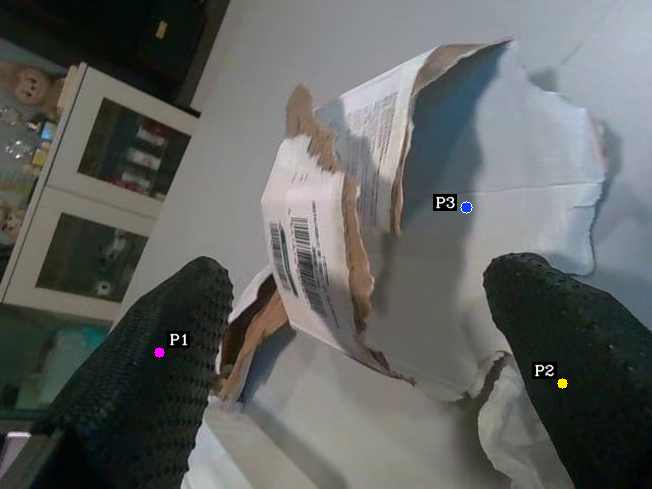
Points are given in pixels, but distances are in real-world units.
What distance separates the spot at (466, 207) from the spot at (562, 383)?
~8.7 centimeters
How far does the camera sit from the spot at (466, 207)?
~15.0 centimeters
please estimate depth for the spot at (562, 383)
~7.2 centimeters
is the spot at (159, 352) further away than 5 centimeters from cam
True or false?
True
